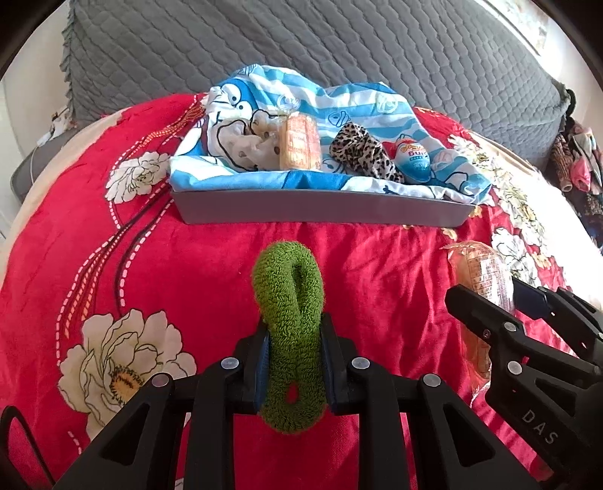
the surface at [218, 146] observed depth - 0.202 m
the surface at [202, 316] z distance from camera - 0.153 m
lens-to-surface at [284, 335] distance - 0.098 m
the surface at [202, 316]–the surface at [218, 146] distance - 0.160 m
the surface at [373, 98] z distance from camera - 0.274 m
